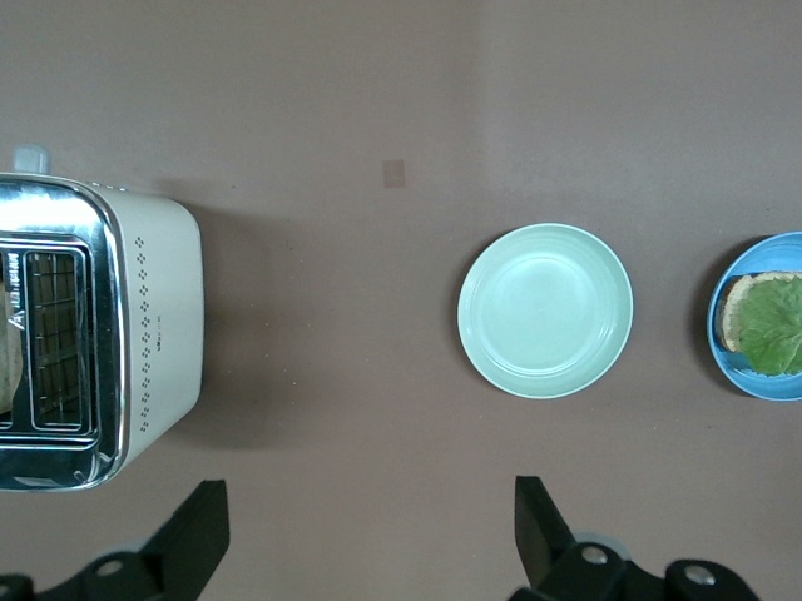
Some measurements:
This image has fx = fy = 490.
In millimetres, what are the coordinates of the toaster in a camera-aligned frame (x right, y up, z backward) whose origin is the gripper's fingertip point? Answer: (-218, 81, -198)
